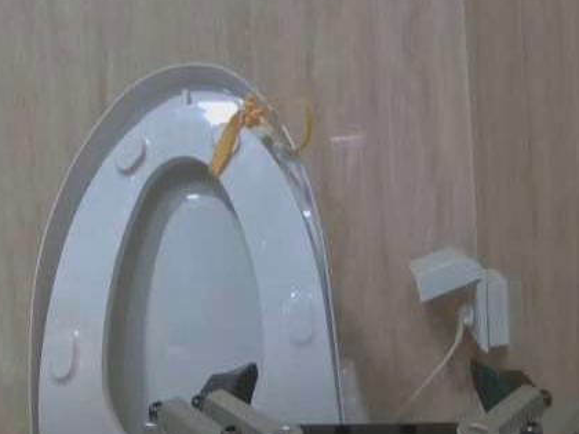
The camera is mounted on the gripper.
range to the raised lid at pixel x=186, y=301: 0.642 meters
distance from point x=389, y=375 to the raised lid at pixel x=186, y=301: 0.428 meters
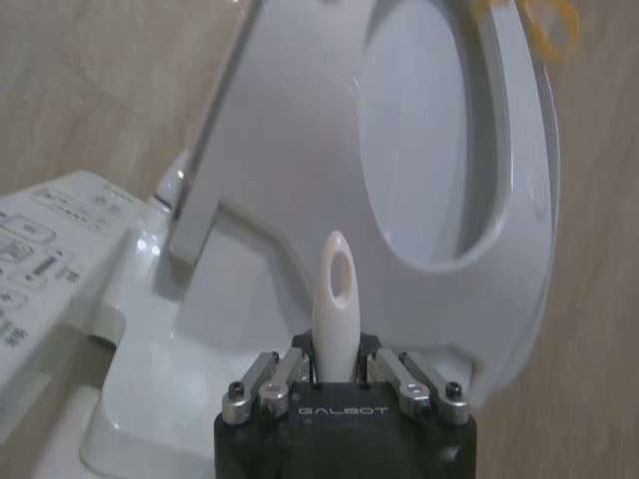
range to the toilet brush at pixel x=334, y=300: 0.162 meters
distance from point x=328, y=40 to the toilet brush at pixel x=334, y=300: 0.168 meters
